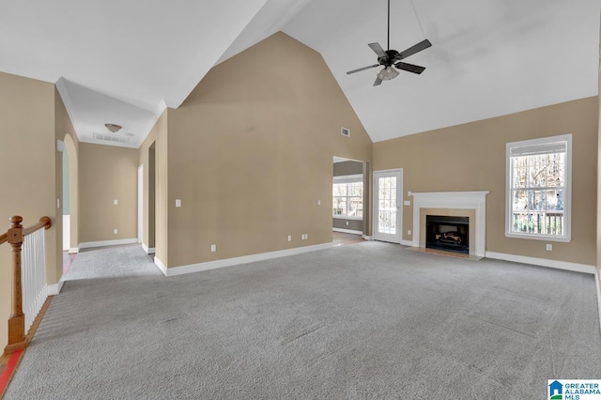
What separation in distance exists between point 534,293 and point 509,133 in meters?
3.30

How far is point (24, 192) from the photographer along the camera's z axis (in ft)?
10.2

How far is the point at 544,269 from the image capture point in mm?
4551

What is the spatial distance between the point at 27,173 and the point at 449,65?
673 cm

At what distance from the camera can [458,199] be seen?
591cm

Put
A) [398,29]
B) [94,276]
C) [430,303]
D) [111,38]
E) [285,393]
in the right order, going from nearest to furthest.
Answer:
[285,393]
[111,38]
[430,303]
[94,276]
[398,29]

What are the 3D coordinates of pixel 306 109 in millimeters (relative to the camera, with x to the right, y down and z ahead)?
(140, -2079, 6008)

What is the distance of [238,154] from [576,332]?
4883mm

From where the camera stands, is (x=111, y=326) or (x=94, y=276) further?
(x=94, y=276)

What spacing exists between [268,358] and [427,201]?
570cm

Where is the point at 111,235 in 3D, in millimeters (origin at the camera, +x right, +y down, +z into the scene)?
(-4841, 901, 6699)

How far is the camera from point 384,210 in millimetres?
7496

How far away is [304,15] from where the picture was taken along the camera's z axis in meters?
5.06

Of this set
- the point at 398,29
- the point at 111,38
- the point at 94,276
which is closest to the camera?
the point at 111,38

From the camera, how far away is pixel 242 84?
4875 mm

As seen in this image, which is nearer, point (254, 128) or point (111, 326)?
point (111, 326)

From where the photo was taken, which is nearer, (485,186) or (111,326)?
(111,326)

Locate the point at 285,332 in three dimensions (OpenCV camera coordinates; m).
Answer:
(-0.14, 1.22, 2.41)

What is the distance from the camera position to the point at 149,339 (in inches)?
90.1

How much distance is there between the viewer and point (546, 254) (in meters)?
4.79

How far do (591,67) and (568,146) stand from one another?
1.25 meters

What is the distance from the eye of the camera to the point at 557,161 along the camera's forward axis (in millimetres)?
4738

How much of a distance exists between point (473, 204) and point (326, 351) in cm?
516
